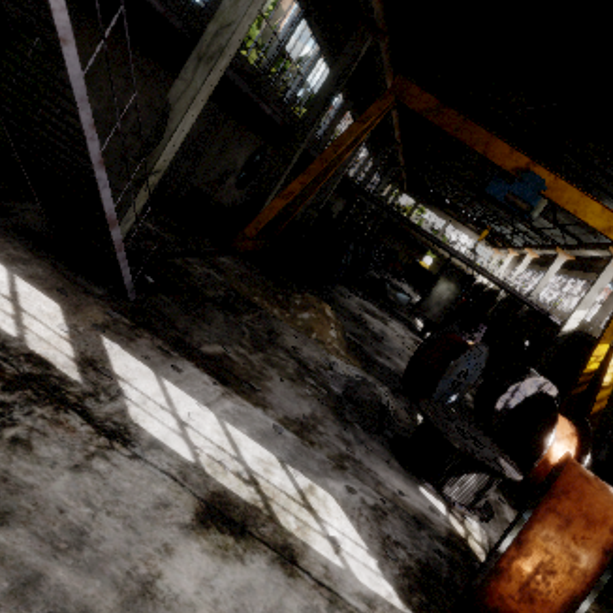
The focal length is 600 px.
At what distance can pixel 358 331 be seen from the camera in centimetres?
1817

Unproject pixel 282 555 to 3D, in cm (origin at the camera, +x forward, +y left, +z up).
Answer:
(564, 20, -230)

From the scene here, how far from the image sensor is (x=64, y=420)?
5.61 m

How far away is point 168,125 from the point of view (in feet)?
34.9

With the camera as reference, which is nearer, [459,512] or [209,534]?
[209,534]

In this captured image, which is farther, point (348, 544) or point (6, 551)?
point (348, 544)

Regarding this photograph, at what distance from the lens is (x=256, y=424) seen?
312 inches

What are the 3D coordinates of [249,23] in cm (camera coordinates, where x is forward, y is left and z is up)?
(1052, 98, 496)

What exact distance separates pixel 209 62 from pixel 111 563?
8.50 meters

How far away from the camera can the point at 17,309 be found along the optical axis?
6995 millimetres

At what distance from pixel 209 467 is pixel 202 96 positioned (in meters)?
6.97

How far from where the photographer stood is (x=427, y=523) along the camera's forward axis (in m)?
8.22

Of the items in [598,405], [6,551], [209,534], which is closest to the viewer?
[6,551]

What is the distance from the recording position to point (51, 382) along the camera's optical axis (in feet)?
19.8

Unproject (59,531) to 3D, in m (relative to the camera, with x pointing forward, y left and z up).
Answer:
(4.39, 1.72, -1.57)

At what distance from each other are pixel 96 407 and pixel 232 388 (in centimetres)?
263

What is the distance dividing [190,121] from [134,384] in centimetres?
575

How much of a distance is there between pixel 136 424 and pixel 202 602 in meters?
2.19

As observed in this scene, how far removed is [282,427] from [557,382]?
27.3 m

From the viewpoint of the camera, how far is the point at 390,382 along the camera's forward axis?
1446cm

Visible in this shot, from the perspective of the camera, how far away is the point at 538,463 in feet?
36.9

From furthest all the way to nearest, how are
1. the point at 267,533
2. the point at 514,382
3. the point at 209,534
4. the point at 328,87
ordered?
the point at 328,87, the point at 514,382, the point at 267,533, the point at 209,534
